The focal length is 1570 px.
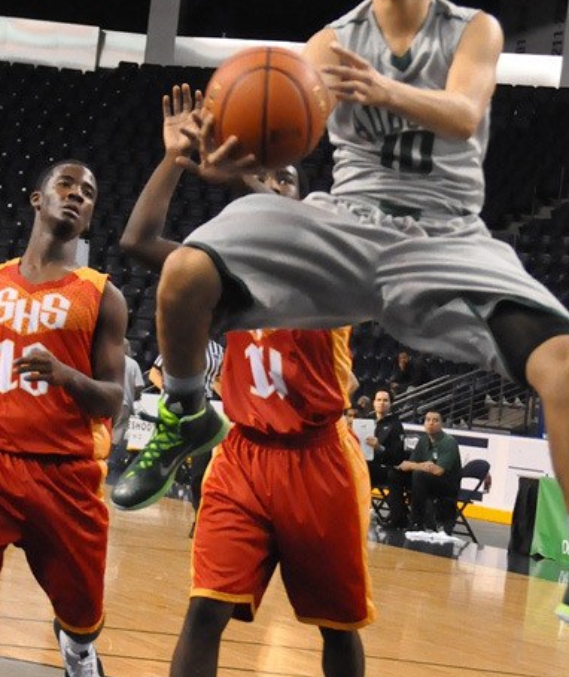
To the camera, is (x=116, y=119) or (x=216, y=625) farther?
(x=116, y=119)

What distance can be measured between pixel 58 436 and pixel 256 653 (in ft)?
9.12

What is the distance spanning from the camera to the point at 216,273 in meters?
3.14

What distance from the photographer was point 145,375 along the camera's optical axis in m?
18.3

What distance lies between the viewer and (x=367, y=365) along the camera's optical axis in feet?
60.7

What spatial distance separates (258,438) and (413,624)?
443cm

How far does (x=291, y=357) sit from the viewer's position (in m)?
4.14

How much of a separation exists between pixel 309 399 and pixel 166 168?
839 millimetres

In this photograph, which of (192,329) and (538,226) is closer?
(192,329)

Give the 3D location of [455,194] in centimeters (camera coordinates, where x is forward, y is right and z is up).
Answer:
(346, 37, 32)

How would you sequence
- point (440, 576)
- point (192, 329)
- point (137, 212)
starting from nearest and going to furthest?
point (192, 329) < point (137, 212) < point (440, 576)

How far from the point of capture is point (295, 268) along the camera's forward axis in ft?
10.7

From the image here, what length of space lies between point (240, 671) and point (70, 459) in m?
2.23

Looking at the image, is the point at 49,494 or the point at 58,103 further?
the point at 58,103

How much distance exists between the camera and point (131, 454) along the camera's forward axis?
16.8 meters

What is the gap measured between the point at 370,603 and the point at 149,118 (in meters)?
20.0

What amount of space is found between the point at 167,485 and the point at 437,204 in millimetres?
886

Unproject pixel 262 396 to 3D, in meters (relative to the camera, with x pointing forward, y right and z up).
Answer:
(4.15, -0.06, -0.15)

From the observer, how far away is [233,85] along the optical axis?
10.4ft

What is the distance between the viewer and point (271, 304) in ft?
10.5

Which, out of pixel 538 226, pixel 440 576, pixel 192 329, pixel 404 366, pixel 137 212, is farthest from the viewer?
pixel 538 226

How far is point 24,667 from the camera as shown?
19.4 feet

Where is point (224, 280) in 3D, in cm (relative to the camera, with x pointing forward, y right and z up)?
(317, -12, 12)
